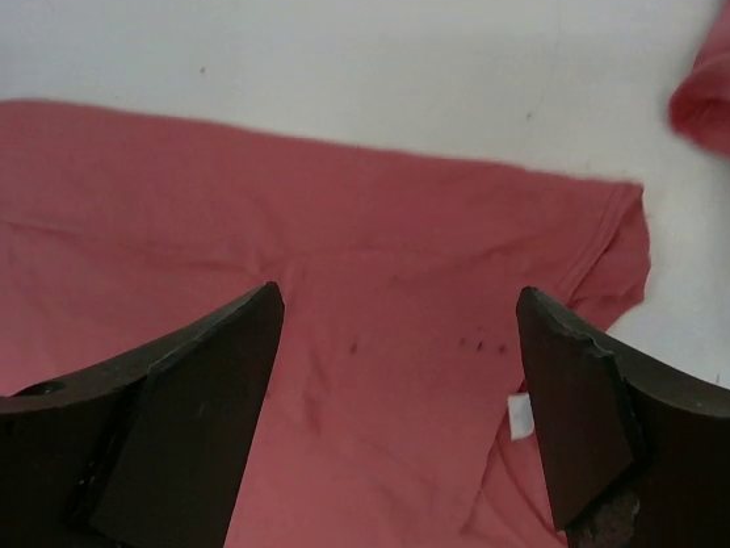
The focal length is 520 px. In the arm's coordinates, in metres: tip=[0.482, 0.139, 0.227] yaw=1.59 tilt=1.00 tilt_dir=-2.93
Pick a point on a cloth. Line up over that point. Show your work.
Cloth: pixel (141, 220)
Where the gripper would land: (495, 289)
Error right in the image: about -0.295 m
Error up in the image: about 0.055 m
Image right, in the arm's axes = (cos(yaw), sin(yaw)) = (cos(1.59), sin(1.59)) = (-0.019, 1.000)
Image up, in the arm's axes = (-sin(yaw), cos(yaw)) = (-1.000, -0.019)
Move = error right * image right + error up * image up = -0.295 * (-0.019, 1.000) + 0.055 * (-1.000, -0.019) = (-0.049, -0.296) m
Target = tip + move = (0.482, 0.139) + (-0.049, -0.296) = (0.433, -0.157) m
Length of the move = sqrt((-0.049)^2 + (-0.296)^2) = 0.300 m
Lined up before the move (within 0.02 m)? 0.300 >= 0.02, so no
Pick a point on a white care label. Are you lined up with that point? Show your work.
White care label: pixel (520, 417)
Where the gripper would land: (495, 289)
Error right in the image: about 0.014 m
Error up in the image: about -0.082 m
Image right, in the arm's axes = (cos(yaw), sin(yaw)) = (cos(1.59), sin(1.59)) = (-0.019, 1.000)
Image up, in the arm's axes = (-sin(yaw), cos(yaw)) = (-1.000, -0.019)
Move = error right * image right + error up * image up = 0.014 * (-0.019, 1.000) + (-0.082) * (-1.000, -0.019) = (0.082, 0.016) m
Target = tip + move = (0.482, 0.139) + (0.082, 0.016) = (0.564, 0.155) m
Length of the move = sqrt(0.082^2 + 0.016^2) = 0.084 m
Lined up (within 0.02 m)? 0.084 >= 0.02, so no
